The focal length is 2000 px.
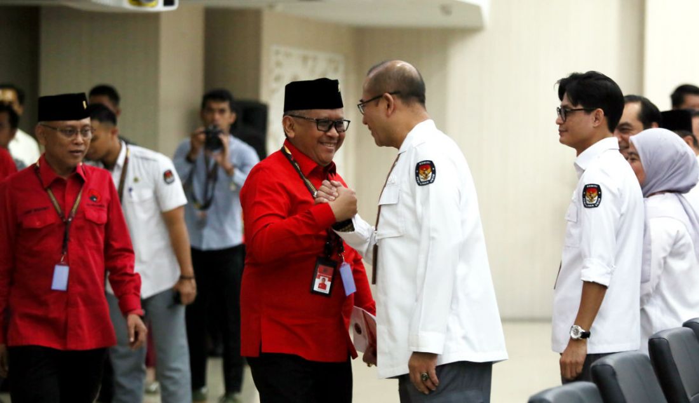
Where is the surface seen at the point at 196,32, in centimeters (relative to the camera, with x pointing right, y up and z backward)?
(-126, 139, -1645)

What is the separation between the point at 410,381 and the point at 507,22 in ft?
46.5

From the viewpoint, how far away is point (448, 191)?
5641 millimetres

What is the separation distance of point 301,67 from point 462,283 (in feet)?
43.1

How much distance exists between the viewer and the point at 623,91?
1916 centimetres

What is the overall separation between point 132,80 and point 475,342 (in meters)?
10.3

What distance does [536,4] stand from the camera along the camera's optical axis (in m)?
19.5

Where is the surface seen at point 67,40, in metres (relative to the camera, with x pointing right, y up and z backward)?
(-2.23, 1.28, -15.84)

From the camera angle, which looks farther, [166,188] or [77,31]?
[77,31]

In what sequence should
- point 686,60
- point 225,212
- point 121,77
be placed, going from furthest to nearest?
point 686,60
point 121,77
point 225,212

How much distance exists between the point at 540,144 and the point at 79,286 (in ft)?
40.4

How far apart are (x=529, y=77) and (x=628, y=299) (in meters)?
13.2

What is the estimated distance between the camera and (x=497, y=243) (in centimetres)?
2009

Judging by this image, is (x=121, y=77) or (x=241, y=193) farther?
(x=121, y=77)

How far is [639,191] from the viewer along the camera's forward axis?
6687 millimetres

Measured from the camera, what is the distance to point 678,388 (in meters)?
6.10

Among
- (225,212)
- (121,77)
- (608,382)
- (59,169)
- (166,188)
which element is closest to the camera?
(608,382)

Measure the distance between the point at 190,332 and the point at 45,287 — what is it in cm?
459

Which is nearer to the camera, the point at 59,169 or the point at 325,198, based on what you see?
the point at 325,198

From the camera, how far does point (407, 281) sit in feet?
18.7

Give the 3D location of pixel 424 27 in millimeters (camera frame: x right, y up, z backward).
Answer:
(742, 1718, -19703)

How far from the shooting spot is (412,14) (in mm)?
17625

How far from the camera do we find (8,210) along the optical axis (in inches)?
304
